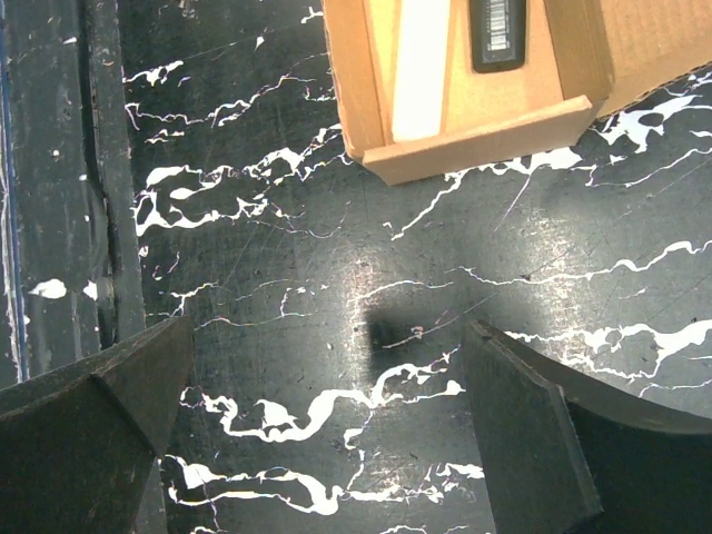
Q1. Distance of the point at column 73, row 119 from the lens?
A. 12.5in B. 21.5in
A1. A.

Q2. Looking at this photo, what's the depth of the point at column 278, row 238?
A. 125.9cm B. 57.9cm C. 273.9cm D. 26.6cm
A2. D.

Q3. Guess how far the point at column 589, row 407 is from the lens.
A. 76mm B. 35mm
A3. A.

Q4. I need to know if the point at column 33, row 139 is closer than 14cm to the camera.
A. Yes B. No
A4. B.

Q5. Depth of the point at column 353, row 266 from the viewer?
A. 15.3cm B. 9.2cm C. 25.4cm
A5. C.

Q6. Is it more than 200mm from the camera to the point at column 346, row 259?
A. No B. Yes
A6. B.

